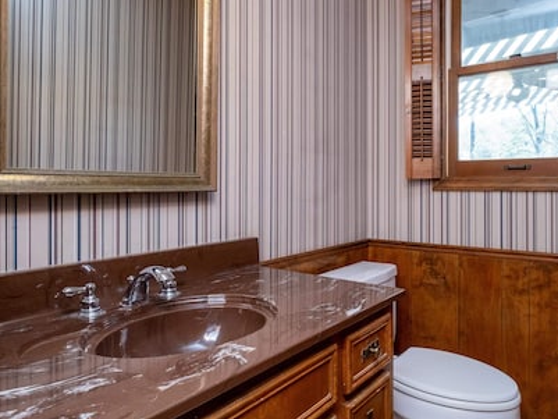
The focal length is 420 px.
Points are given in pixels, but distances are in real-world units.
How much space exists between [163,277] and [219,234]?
1.27 feet

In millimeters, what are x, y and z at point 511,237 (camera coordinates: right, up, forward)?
(1033, -121, 1827)

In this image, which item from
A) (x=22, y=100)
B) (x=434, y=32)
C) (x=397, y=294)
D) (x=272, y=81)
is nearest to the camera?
(x=22, y=100)

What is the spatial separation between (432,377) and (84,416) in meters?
1.27

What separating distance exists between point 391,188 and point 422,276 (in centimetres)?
46

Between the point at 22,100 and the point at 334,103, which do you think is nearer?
the point at 22,100

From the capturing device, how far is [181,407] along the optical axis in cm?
63

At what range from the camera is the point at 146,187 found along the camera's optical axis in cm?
120

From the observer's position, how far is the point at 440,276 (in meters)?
2.02

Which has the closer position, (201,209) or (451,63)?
(201,209)

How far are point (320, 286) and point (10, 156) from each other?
0.86m

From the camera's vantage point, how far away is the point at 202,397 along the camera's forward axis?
665mm

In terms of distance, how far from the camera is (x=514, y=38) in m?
1.79

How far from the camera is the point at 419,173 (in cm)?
200

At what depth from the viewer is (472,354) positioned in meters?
1.95

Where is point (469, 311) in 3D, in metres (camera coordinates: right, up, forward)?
(0.89, -0.47, 1.95)

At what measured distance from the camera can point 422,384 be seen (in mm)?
1486

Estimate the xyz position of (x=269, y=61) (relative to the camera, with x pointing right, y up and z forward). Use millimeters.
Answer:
(-36, 573, 1600)

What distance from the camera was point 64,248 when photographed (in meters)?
1.07

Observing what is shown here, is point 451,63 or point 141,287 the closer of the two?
point 141,287

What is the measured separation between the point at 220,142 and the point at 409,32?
120 cm

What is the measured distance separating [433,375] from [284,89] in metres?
1.22

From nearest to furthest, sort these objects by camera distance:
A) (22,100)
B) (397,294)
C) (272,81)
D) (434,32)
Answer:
(22,100), (397,294), (272,81), (434,32)
